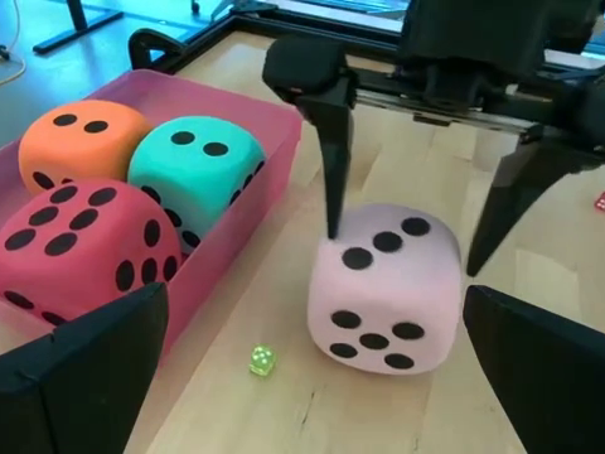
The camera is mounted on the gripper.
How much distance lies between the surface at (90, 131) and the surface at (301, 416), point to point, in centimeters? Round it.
Looks like 24cm.
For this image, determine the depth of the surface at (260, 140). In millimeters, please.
Approximately 363mm.
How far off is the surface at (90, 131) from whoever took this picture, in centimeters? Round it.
Approximately 28cm.
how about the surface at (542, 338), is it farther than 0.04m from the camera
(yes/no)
Yes.
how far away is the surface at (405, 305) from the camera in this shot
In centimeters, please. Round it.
21cm from the camera.
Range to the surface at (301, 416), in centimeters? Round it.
About 24cm from the camera.
